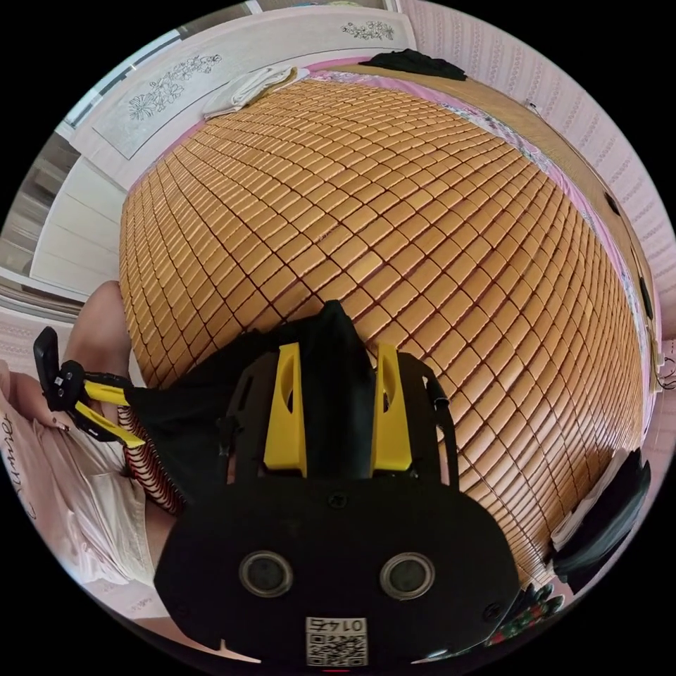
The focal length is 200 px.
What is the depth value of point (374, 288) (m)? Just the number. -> 0.192
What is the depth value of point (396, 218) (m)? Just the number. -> 0.198
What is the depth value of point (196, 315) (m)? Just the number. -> 0.211
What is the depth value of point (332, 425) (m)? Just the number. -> 0.167
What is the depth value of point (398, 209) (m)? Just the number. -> 0.198
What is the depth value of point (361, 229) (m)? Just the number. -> 0.200
